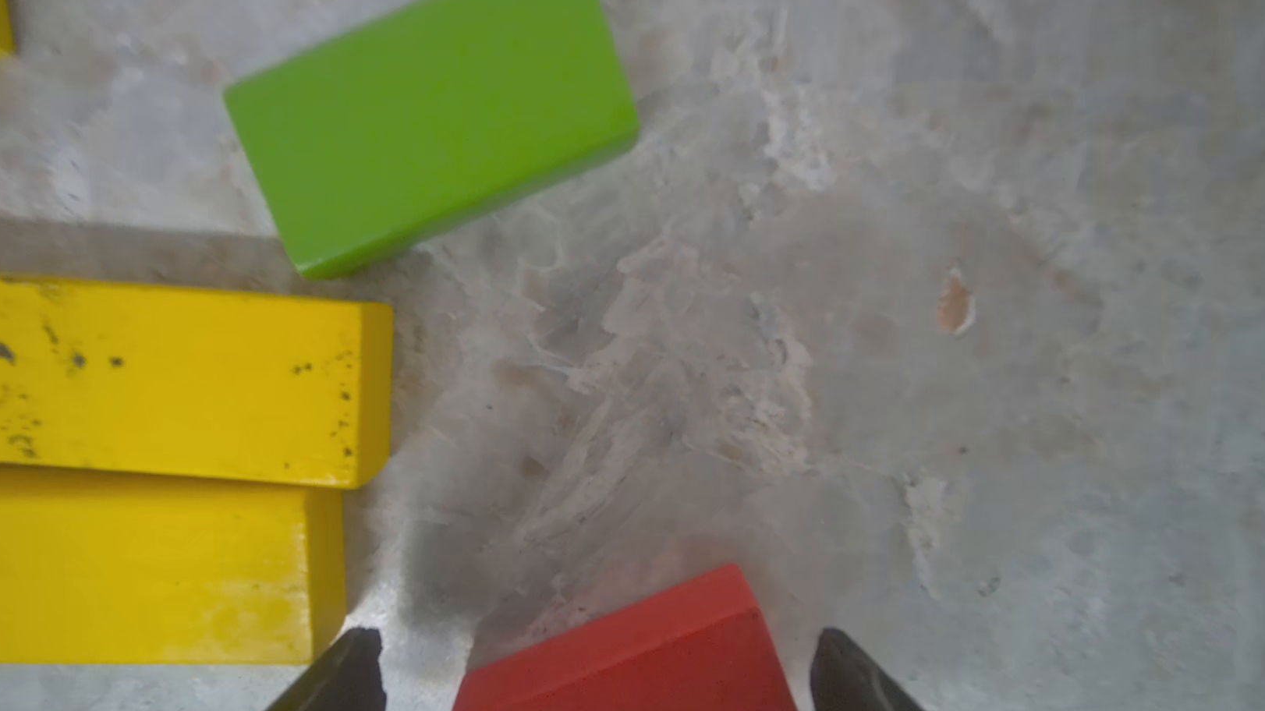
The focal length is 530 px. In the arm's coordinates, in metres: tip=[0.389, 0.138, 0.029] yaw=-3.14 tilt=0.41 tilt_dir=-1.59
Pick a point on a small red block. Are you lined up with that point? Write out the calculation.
Small red block: pixel (630, 690)
Spot straight below the gripper: (592, 645)
Offset right in the image ~ 0.006 m
Offset up in the image ~ -0.006 m
Image right, in the arm's axes = (cos(yaw), sin(yaw)) = (cos(-3.14), sin(-3.14)) = (-1.000, -0.002)
Image up, in the arm's axes = (-sin(yaw), cos(yaw)) = (0.002, -1.000)
Move = offset right * image right + offset up * image up = 0.006 * (-1.000, -0.002) + (-0.006) * (0.002, -1.000) = (-0.006, 0.006) m
Goal = tip + move = (0.389, 0.138) + (-0.006, 0.006) = (0.383, 0.144) m
Length of the move = sqrt((-0.006)**2 + 0.006**2) = 0.008 m
Lined up (within 0.02 m)? 0.008 < 0.02, so yes
